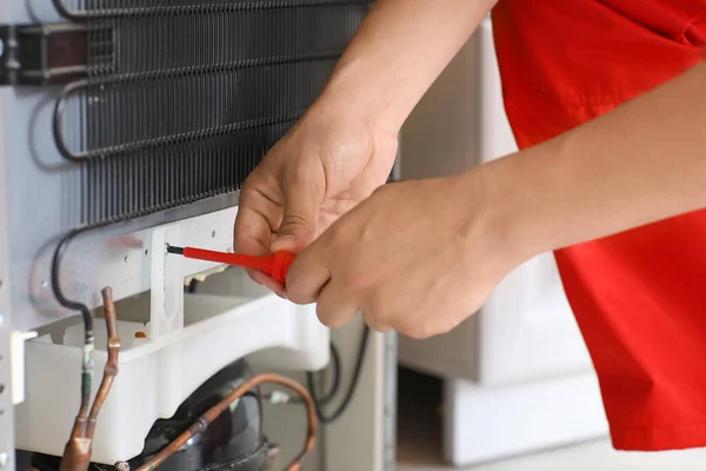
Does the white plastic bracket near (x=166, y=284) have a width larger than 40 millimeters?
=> no
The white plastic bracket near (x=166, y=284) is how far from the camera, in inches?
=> Maybe 47.8 inches.
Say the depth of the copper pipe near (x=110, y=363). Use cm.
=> The camera is 113.3 centimeters from the copper pipe near (x=110, y=363).
